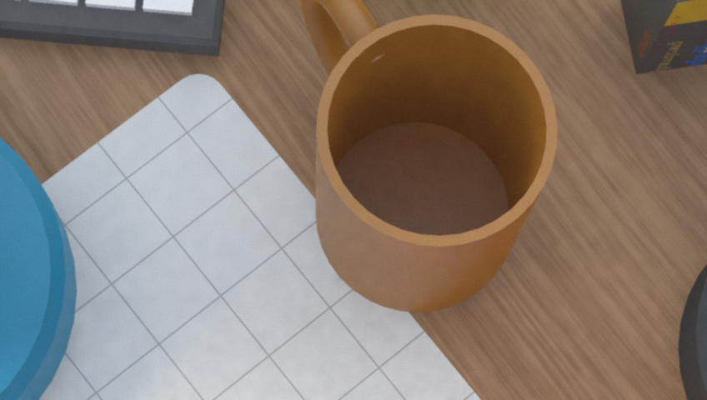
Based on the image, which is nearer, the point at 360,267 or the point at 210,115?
the point at 360,267

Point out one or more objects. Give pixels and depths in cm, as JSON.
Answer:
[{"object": "mug", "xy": [423, 152], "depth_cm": 58.4}]

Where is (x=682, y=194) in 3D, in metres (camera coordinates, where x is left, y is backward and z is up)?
(-0.110, -0.587, 0.002)

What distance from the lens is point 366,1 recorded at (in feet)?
1.972

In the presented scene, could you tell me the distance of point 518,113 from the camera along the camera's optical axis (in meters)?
0.521

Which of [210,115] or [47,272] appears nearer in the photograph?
[47,272]

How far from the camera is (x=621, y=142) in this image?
591 millimetres

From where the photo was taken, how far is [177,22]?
1.912 ft

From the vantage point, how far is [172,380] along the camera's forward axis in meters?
0.568

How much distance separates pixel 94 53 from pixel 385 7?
0.328 feet

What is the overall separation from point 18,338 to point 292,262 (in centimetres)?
9.5

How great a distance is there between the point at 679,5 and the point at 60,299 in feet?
0.685

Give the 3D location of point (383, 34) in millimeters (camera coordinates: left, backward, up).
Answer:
(-9, -492, 46)

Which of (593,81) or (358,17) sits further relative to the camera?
(593,81)

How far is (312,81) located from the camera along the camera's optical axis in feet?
1.948

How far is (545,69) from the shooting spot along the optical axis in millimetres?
597

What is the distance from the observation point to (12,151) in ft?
1.813
